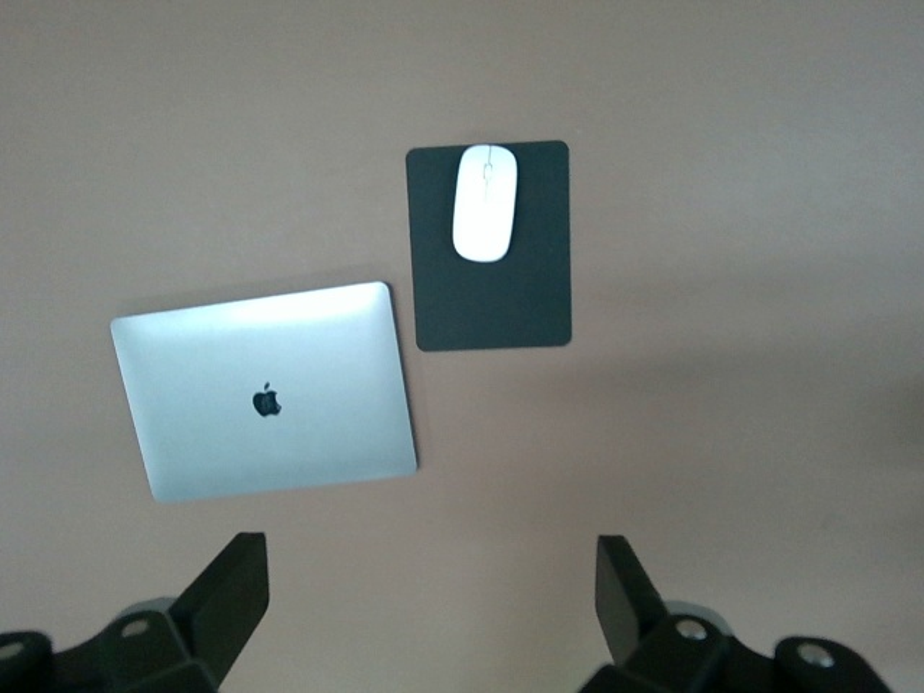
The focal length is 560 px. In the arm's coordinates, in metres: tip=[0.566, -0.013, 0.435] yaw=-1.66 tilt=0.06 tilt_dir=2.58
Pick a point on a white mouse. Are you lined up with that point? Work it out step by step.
White mouse: pixel (485, 184)
Spot straight below the gripper: (468, 353)
Error right in the picture: about 0.021 m
Error up in the picture: about 0.172 m
Picture right, in the arm's axes = (cos(yaw), sin(yaw)) = (cos(-1.66), sin(-1.66)) = (-0.089, -0.996)
Picture up, in the arm's axes = (-sin(yaw), cos(yaw)) = (0.996, -0.089)
Move = error right * picture right + error up * picture up = 0.021 * (-0.089, -0.996) + 0.172 * (0.996, -0.089) = (0.169, -0.036) m
New position = tip + move = (0.566, -0.013) + (0.169, -0.036) = (0.735, -0.049) m
Length of the move = sqrt(0.169^2 + (-0.036)^2) = 0.173 m
Lined up (within 0.02 m)? 0.173 >= 0.02, so no
